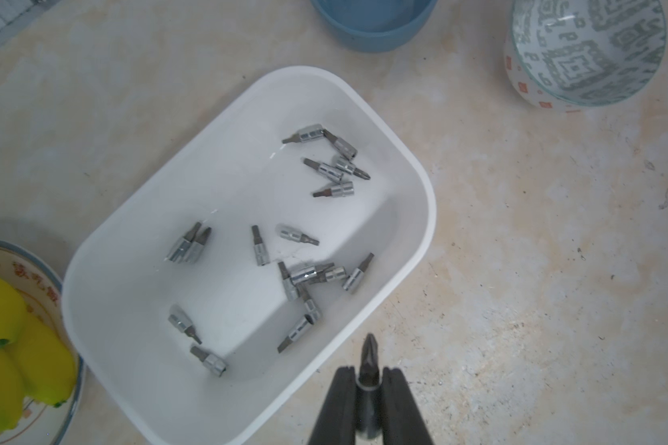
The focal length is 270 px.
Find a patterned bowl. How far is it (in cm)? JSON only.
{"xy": [583, 38], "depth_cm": 23.2}
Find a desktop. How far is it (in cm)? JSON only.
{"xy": [550, 259], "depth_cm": 23.8}
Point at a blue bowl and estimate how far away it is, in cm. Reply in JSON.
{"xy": [374, 4], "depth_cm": 25.3}
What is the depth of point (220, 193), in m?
0.235
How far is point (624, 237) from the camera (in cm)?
24.0
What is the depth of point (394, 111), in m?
0.249
